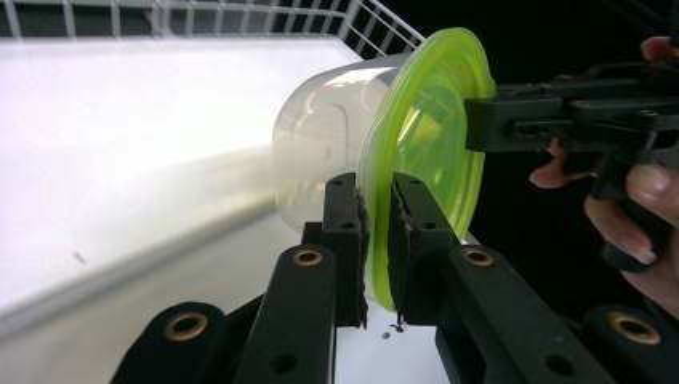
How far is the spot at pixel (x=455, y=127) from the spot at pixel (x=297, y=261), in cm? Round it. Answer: 12
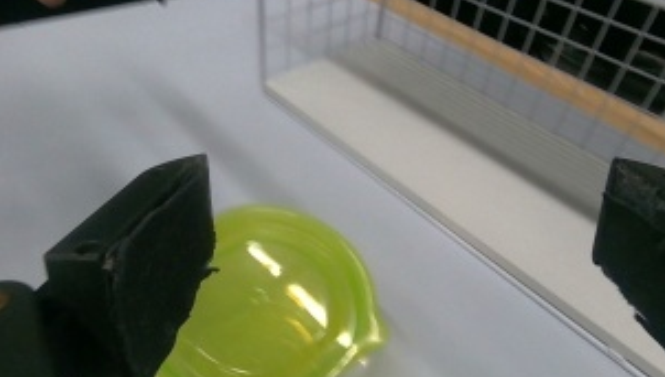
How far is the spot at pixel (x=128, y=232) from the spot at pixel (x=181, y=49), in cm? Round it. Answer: 46
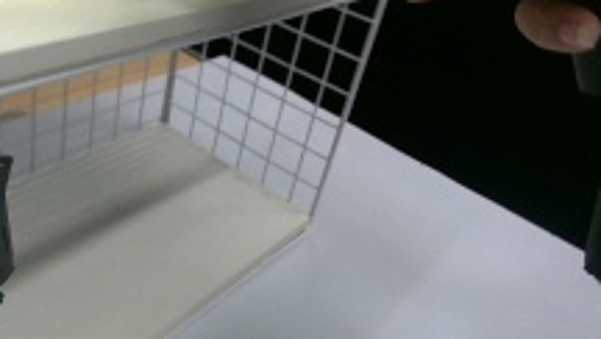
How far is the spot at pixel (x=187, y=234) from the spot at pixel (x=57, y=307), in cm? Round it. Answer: 10
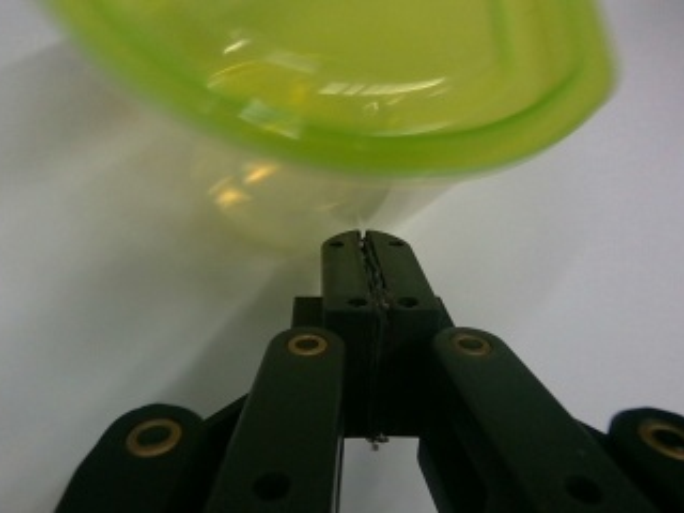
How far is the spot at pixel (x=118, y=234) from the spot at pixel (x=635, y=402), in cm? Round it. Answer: 15
